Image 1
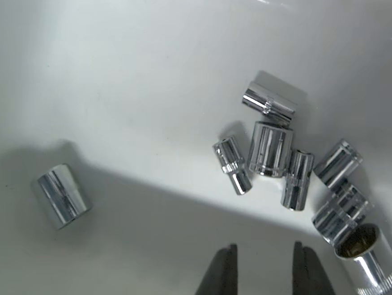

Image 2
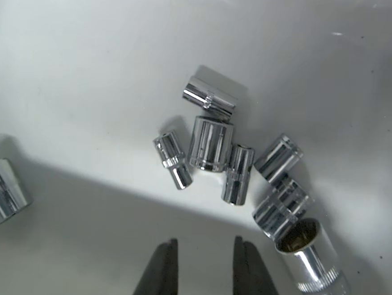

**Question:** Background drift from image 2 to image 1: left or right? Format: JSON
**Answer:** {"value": "right"}

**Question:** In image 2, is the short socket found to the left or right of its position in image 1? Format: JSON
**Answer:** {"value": "left"}

